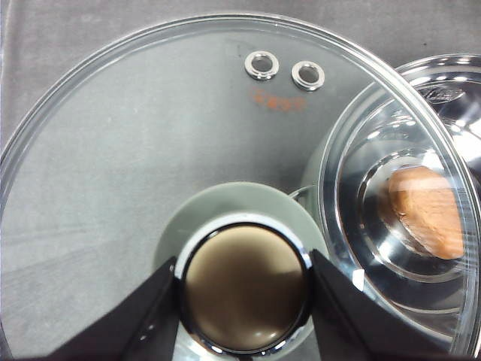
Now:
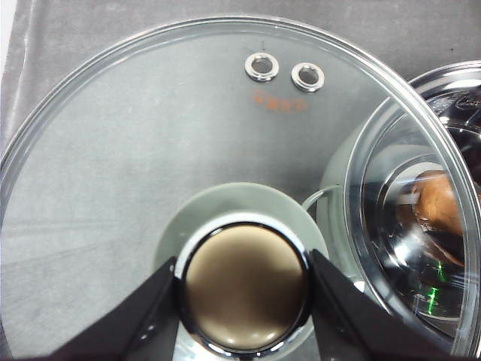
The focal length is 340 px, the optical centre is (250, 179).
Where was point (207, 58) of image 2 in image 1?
[185, 64]
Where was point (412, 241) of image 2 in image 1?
[394, 236]
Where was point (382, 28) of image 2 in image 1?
[356, 26]
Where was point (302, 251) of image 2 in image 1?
moved
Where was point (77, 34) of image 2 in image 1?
[53, 46]
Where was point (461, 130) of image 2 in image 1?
hidden
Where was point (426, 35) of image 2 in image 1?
[399, 31]
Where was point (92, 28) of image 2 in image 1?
[67, 40]
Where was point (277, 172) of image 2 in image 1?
[259, 174]
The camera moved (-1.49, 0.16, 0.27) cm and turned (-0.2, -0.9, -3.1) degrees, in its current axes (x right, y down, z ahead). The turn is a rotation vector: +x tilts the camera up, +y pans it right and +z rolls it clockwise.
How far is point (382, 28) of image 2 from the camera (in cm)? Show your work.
Match in image 1: (356, 26)
Lens distortion: small
Corrected for the turn = (356, 26) rotated by (0.2, 0.9, 3.1) degrees = (370, 30)
Shift in x = 370 - 382 = -12 px
Pixels from centre = 370 - 250 = 120 px
Depth = (focal length · move right - pixels from centre · move ahead) / shift = (340 · (-1.49) - 120 · 0.27) / (-12) = (-506.6 - 32.4) / (-12) = -539 / (-12) = 44.9 cm
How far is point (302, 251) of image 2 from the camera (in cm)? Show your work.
Match in image 1: it moved, so can't triangulate
Depth by eye ≈ 11.0 cm
